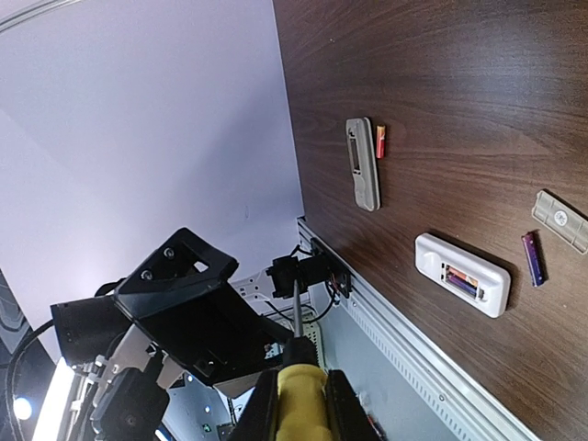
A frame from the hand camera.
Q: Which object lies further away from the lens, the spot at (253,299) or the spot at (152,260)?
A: spot at (253,299)
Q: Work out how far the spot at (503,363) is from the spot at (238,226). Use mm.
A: 693
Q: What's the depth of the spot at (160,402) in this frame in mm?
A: 158
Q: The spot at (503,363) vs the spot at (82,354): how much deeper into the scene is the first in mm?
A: 62
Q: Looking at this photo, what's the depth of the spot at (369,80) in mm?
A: 375
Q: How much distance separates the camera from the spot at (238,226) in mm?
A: 820
